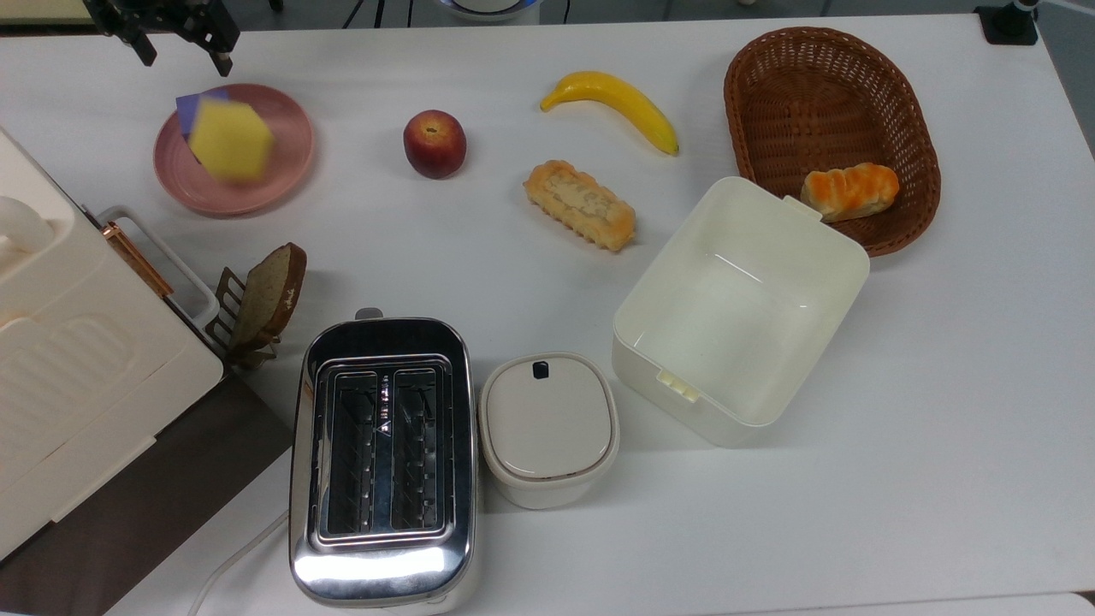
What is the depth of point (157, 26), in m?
0.808
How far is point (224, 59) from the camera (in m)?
0.844
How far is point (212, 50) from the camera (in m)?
0.825
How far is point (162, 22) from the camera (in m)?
0.787
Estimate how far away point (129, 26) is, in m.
0.806
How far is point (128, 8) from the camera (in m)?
0.750
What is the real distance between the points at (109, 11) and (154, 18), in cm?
8.5
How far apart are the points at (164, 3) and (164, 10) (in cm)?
1.0
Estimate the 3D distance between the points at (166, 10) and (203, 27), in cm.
4.0
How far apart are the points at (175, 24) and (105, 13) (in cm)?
8.8
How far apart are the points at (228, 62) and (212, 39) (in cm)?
3.2
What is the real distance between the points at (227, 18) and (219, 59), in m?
0.054
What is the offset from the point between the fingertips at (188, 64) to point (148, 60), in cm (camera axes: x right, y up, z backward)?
-4.3, 0.3, 0.5
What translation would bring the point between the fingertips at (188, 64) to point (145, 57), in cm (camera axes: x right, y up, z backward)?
-4.3, 0.4, 1.1
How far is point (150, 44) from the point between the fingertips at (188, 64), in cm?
4.6
